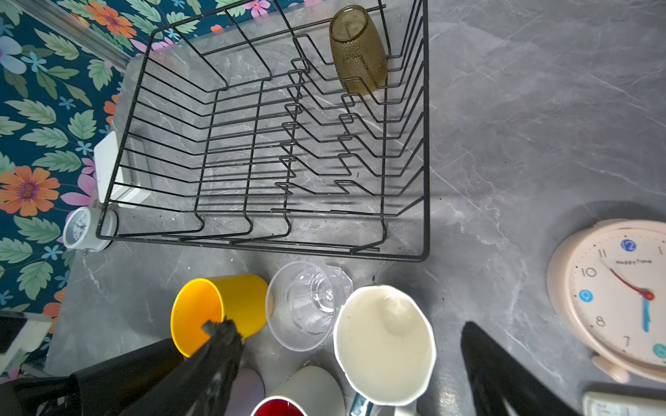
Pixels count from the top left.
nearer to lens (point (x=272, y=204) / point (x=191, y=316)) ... Point (x=191, y=316)
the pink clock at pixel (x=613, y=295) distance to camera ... 212 millimeters
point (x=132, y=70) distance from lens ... 624 millimeters
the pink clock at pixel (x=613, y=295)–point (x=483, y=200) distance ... 134 millimeters
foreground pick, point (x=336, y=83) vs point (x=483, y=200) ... Point (x=483, y=200)
